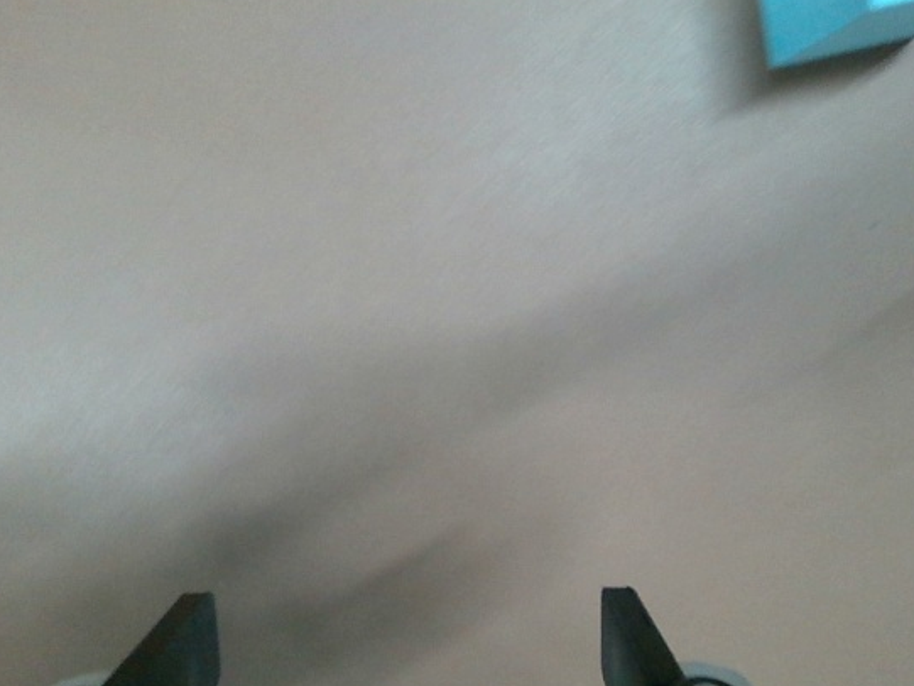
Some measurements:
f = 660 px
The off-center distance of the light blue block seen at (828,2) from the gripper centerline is 0.137 m right.
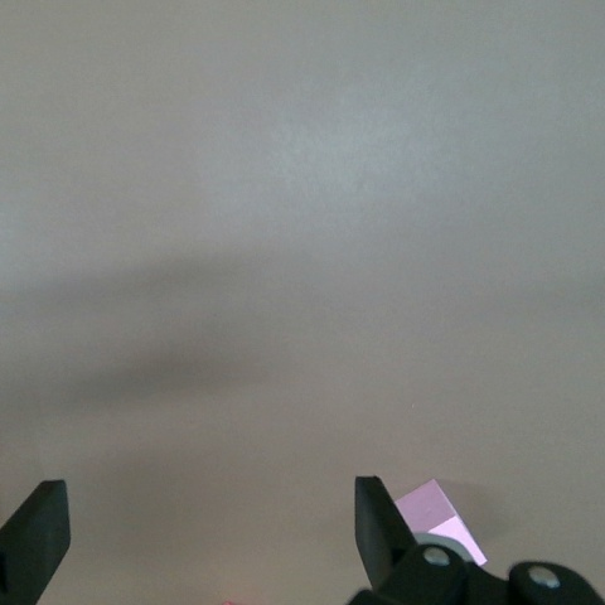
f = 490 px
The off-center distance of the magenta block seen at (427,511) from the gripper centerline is 0.195 m right.
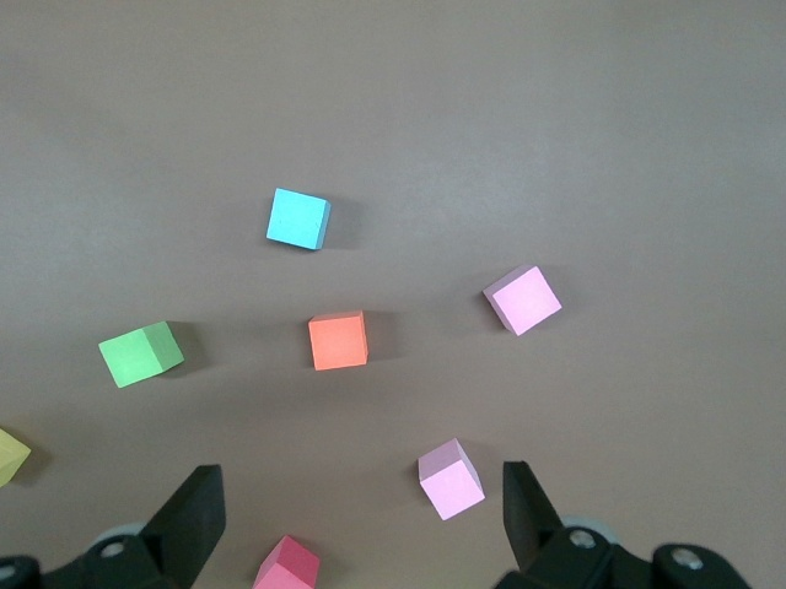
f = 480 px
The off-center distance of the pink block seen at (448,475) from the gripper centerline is 0.079 m right.
